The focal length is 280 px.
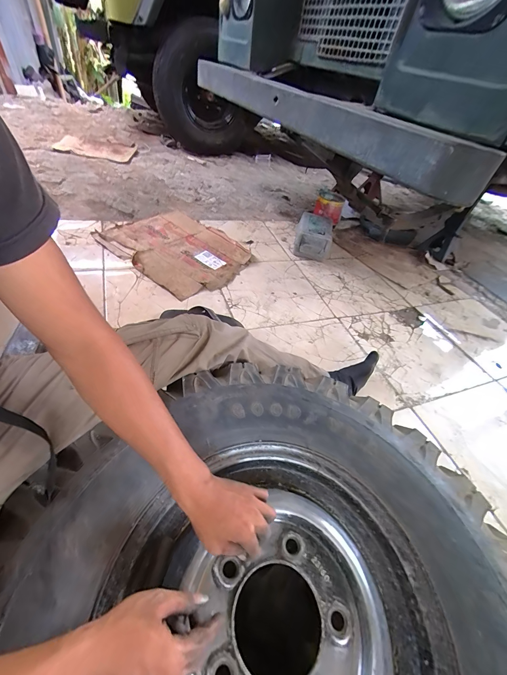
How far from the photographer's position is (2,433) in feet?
1.116

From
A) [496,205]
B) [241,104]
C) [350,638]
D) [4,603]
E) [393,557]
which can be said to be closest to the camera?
[4,603]

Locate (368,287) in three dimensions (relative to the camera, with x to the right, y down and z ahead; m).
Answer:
(0.491, -0.213, 1.190)

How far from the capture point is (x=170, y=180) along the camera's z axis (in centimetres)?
158.7

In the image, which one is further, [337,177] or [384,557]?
[337,177]

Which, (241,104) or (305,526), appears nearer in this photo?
(305,526)

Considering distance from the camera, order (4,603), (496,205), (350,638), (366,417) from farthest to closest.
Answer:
(496,205) → (366,417) → (350,638) → (4,603)

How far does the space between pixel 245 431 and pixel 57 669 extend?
12.62 inches

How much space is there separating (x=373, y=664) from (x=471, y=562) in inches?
7.18

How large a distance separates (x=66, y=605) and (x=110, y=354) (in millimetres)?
281

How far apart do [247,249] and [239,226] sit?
0.697 feet

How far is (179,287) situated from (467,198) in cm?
82.9

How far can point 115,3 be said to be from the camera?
1.319m

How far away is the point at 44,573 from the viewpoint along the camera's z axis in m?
0.319

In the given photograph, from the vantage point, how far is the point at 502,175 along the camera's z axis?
934mm

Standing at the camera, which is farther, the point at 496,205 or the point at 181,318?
the point at 496,205

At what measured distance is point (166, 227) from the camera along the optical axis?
1232 mm

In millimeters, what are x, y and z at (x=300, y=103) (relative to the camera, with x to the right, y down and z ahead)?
(138, -692, 826)

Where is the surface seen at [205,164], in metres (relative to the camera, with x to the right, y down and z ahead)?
(-0.313, -1.128, 1.819)

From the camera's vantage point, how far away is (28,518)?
0.358 m

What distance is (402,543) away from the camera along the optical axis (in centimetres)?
42.2

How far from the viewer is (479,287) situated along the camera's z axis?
121.1 centimetres

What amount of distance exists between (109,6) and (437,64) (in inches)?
66.91
